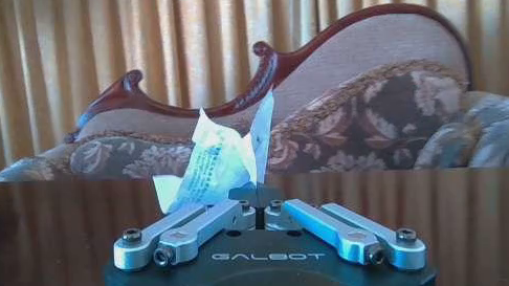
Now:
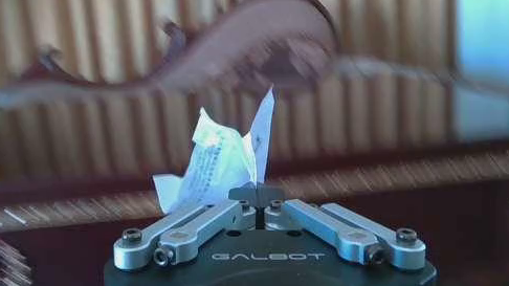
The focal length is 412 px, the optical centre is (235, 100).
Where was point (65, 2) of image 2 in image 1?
[154, 20]
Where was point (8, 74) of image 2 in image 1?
[96, 94]
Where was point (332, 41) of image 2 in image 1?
[465, 69]
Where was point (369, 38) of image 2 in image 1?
[505, 61]
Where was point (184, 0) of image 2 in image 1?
[280, 17]
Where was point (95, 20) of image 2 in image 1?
[184, 39]
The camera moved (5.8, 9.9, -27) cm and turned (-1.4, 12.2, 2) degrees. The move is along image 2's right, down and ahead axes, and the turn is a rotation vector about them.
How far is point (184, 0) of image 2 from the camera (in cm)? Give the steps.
Same point in image 1: (280, 17)
Lens distortion: small
With the camera's turn undone = (280, 17) rotated by (1.4, -12.2, -2) degrees = (189, 6)
Parallax in y = 6 − 0 = 6 px, too small to triangulate
Depth ≈ 242.2 cm
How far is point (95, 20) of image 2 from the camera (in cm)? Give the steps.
Same point in image 1: (184, 39)
Lens distortion: small
With the camera's turn undone = (184, 39) rotated by (1.4, -12.2, -2) degrees = (88, 29)
Parallax in y = 29 − 20 = 9 px, too small to triangulate
Depth ≈ 240.5 cm
